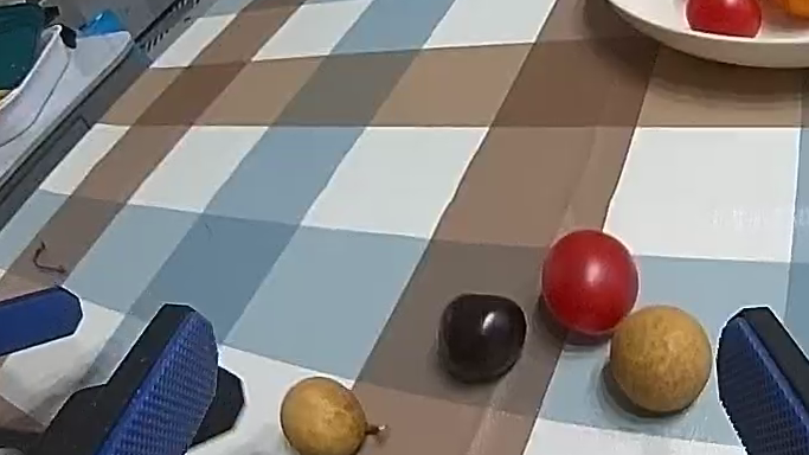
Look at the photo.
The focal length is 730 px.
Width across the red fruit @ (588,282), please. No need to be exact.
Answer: Close to 3 centimetres.
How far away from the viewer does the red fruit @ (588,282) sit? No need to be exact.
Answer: Its depth is about 20 centimetres.
